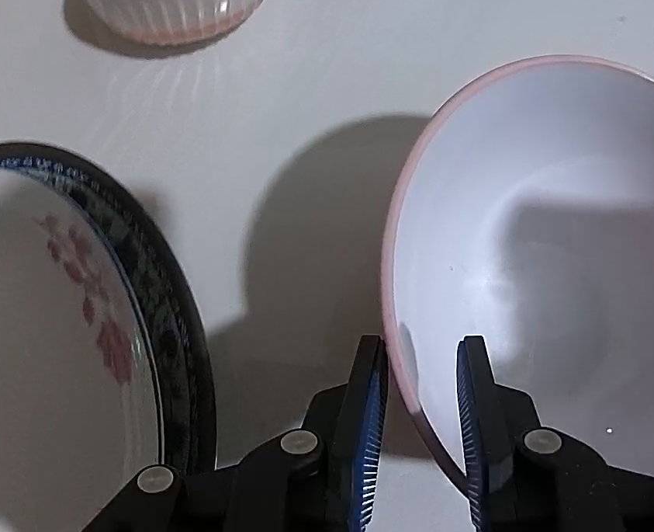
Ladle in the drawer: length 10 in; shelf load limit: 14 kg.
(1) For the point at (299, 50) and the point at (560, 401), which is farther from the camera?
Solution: point at (299, 50)
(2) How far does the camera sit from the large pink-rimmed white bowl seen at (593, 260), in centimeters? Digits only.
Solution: 17.1
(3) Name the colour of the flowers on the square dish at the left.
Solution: The dish is round; its flowers are pinkish-red.
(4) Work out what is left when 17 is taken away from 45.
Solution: Taking 17 away from 45 leaves 28.
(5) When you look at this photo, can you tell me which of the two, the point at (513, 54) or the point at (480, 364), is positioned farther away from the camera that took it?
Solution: point at (513, 54)
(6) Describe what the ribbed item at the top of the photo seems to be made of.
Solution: It seems to be made of clear glass or plastic.
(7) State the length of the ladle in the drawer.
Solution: 10 in
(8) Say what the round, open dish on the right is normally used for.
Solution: Holding or serving food.
